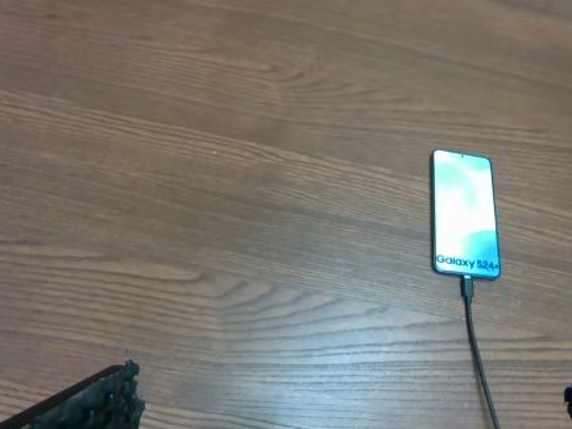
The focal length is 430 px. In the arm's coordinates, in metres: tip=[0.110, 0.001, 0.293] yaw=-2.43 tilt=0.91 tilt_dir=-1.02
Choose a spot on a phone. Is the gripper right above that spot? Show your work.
Phone: pixel (467, 252)
Where the gripper would land: (269, 425)
Gap right in the image ≈ 0.199 m
Gap up in the image ≈ 0.174 m
Image right, in the arm's axes = (cos(yaw), sin(yaw)) = (cos(-2.43), sin(-2.43)) = (-0.757, -0.653)
Image up, in the arm's axes = (-sin(yaw), cos(yaw)) = (0.653, -0.757)
Move = gap right × image right + gap up × image up = 0.199 × (-0.757, -0.653) + 0.174 × (0.653, -0.757) = (-0.037, -0.262) m
Target = tip + move = (0.110, 0.001) + (-0.037, -0.262) = (0.073, -0.261) m
Distance to move = √((-0.037)² + (-0.262)²) = 0.265 m
Lined up (within 0.02 m)? 0.265 ≥ 0.02, so no
